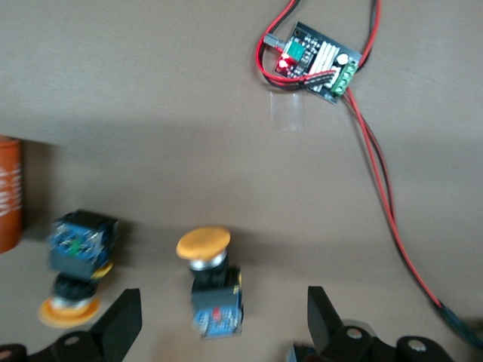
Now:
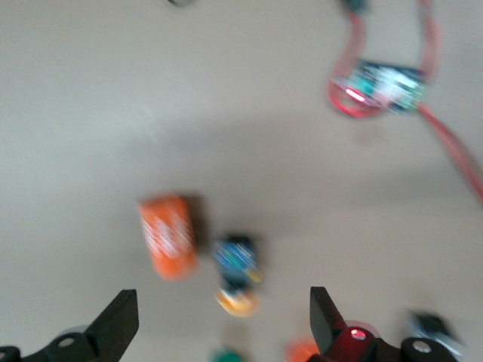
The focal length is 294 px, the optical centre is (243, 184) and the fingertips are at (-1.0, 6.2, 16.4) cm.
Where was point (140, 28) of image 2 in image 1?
out of view
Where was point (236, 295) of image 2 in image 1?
[66, 294]
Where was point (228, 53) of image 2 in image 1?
out of view
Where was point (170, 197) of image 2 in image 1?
[4, 145]
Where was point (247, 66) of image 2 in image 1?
out of view
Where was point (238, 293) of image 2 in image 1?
[71, 293]
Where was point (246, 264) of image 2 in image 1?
[90, 249]
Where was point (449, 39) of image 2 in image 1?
[391, 27]
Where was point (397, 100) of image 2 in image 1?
[323, 75]
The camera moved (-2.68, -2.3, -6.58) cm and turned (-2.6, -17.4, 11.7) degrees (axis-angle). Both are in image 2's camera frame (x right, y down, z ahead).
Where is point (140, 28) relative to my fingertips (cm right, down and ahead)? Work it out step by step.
Same point in image 1: out of view, so can't triangulate
Depth ≈ 27.6 cm
Right of the camera ≈ -9.8 cm
Down from the camera ≈ -14.9 cm
Offset = (right, down, depth) − fingertips = (-9.8, -14.9, 27.6) − (-1.0, 6.2, 16.4) = (-8.8, -21.1, 11.2) cm
Between the fingers? no
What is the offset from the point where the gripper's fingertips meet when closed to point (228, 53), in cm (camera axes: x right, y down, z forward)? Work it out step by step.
Same point in image 1: out of view, so can't triangulate
Depth ≈ 26.4 cm
Right of the camera = (x − centre x) × depth / focal length = (228 − 243) × 26.4 / 294 = -1.3 cm
Down from the camera = (y − centre y) × depth / focal length = (53 − 184) × 26.4 / 294 = -11.8 cm
Offset = (right, down, depth) − fingertips = (-1.3, -11.8, 26.4) − (-1.0, 6.2, 16.4) = (-0.3, -18.0, 10.0) cm
Between the fingers? no
